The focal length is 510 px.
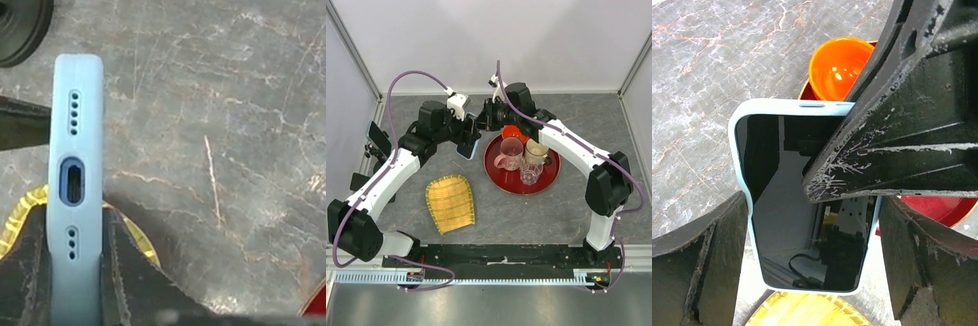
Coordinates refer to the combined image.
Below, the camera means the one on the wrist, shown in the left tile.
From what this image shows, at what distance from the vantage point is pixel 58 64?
12.0cm

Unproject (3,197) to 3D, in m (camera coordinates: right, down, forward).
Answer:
(-0.160, 0.034, 0.498)

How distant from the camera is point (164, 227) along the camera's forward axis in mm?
403

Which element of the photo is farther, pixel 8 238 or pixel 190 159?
pixel 8 238

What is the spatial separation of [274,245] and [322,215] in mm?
38

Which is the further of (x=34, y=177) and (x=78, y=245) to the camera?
(x=34, y=177)

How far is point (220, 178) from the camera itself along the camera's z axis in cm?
38.6

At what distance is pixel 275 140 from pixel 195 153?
61mm

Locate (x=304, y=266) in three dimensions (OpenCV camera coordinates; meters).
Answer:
(0.090, 0.067, 0.349)

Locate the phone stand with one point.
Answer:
(15, 15)

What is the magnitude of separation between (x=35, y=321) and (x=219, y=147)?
0.324 m

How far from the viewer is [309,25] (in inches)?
14.49

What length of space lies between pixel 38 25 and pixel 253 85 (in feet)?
0.752

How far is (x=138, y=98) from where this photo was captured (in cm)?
43.2

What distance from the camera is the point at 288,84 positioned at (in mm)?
370

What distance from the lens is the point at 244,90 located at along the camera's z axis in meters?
0.386

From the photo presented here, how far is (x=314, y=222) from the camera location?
1.146ft

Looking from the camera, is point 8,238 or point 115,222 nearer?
point 115,222
